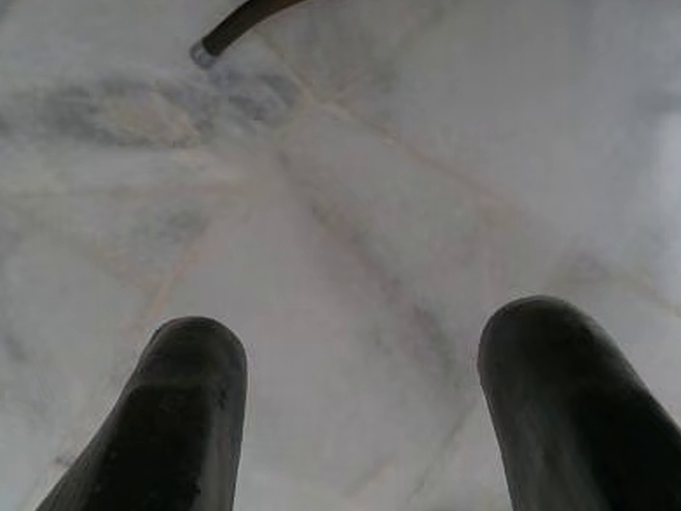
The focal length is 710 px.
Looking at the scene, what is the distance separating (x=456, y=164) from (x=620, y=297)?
7.51 inches

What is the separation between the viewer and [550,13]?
0.700 m

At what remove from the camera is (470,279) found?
65.6cm

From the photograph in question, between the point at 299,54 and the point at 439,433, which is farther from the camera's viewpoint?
the point at 299,54

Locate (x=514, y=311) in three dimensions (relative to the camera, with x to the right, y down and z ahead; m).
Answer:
(0.025, 0.008, 0.105)

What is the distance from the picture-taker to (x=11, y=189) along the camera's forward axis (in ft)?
2.352

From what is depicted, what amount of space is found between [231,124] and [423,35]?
0.204 metres

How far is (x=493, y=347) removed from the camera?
0.345 ft

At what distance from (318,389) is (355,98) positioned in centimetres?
28.1

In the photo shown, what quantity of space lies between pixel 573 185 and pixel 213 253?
13.38 inches

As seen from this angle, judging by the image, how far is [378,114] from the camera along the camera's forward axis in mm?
695

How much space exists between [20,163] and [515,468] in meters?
0.735

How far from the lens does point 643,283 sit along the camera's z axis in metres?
0.643

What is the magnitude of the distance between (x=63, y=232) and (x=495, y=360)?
0.666 m

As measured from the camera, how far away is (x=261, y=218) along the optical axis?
0.682m

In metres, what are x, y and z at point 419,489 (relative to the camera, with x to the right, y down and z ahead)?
(0.071, 0.209, 0.622)

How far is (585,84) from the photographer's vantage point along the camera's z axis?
0.683 meters

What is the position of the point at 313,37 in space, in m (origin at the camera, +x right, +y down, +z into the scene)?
(-0.027, -0.213, 0.716)

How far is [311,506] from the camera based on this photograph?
0.625 metres
